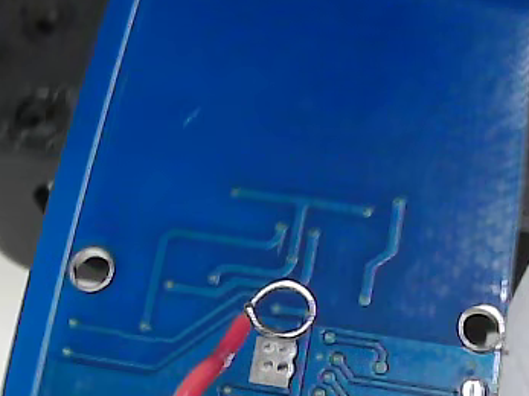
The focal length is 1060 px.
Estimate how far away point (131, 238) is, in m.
0.186
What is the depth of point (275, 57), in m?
0.193
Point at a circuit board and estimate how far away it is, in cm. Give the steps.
Pixel: (305, 122)
Edges: (58, 174), (515, 236)
Size in pixels = sqrt((515 - 58)^2 + (236 - 174)^2) = 461 px
Real size ≈ 8.3 cm
Distance from the camera = focal length * real size / size in pixels = 1060 * 8.3 / 461 = 19.1 cm
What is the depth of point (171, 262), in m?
0.184
